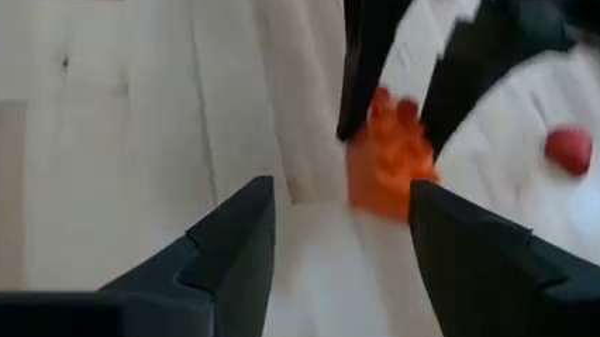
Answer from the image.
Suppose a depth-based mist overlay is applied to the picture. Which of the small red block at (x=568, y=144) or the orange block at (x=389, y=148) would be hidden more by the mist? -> the small red block
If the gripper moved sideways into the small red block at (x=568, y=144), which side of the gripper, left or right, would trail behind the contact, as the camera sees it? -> left
